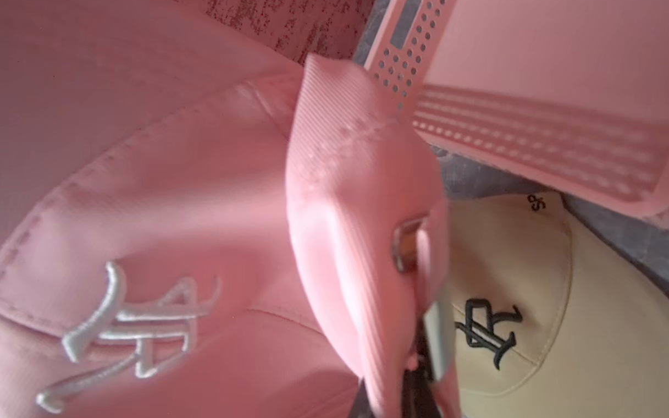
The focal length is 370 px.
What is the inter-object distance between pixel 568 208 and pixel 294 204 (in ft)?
0.90

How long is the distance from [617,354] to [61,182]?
28.5 centimetres

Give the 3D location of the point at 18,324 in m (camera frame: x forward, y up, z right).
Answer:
(0.117, -0.029, -0.084)

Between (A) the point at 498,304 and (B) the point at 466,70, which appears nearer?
(A) the point at 498,304

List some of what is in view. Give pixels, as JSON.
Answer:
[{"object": "white embroidered monogram", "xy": [125, 335]}]

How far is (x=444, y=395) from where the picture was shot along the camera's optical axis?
84 mm

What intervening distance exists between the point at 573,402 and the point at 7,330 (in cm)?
27.8

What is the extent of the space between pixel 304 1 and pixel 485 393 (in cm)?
62.8

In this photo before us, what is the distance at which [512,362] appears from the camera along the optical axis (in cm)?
24.7

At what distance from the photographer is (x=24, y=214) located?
0.363 ft

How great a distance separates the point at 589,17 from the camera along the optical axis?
0.29 m

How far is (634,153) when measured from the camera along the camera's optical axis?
24.4cm

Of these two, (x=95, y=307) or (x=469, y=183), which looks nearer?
(x=95, y=307)

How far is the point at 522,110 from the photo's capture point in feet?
1.08

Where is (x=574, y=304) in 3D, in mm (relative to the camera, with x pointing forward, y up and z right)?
(241, -62, 168)

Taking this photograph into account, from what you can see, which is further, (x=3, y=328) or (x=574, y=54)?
(x=574, y=54)

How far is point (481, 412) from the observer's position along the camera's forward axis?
283mm

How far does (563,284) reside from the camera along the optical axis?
0.25 meters
